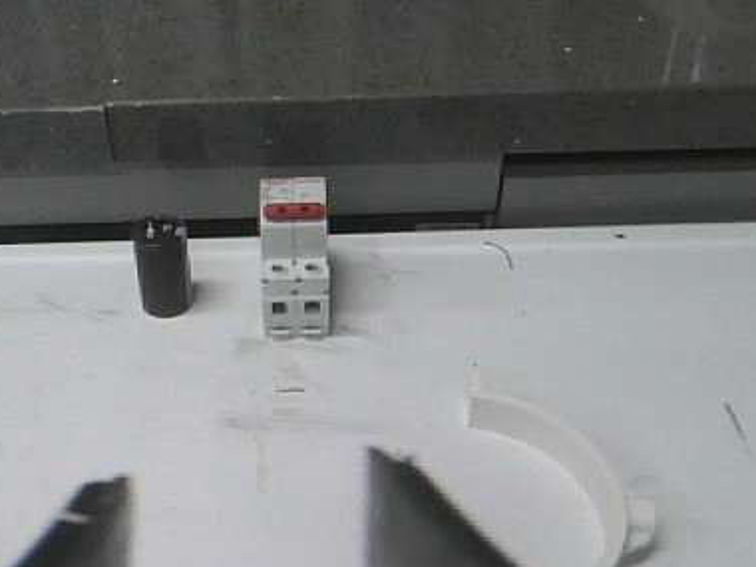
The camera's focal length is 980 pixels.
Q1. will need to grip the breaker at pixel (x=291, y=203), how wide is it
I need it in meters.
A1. 0.034 meters

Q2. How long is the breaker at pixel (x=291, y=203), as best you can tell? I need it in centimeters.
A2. 8.3 centimeters

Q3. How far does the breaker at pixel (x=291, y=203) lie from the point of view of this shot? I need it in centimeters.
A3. 49.9 centimeters

